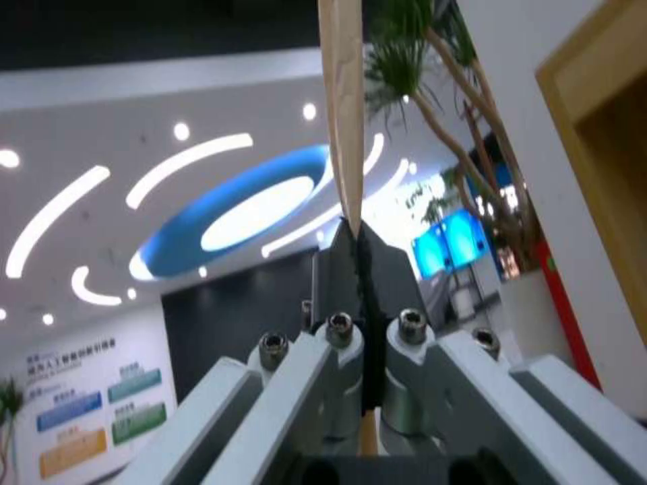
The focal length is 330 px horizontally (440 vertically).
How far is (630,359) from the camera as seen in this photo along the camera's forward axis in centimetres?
112.1

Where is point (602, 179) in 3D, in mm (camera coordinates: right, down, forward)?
(469, -81, 540)

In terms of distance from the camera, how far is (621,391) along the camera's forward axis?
1.155 m

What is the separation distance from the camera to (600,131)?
22.31 inches

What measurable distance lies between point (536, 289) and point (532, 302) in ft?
0.175

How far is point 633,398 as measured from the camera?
3.693 ft

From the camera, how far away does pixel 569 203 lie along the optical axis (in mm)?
1248

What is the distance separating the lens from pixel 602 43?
0.494 metres

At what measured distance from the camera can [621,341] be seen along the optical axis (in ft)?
3.741

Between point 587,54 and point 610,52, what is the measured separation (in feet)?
0.111

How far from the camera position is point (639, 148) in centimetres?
58.7

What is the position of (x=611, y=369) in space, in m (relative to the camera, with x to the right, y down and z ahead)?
(1.059, 0.349, 1.183)

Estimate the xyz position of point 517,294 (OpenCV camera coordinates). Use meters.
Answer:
(1.048, 0.206, 1.748)

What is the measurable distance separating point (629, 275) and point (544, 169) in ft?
2.972

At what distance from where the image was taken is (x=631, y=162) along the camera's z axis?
1.874ft
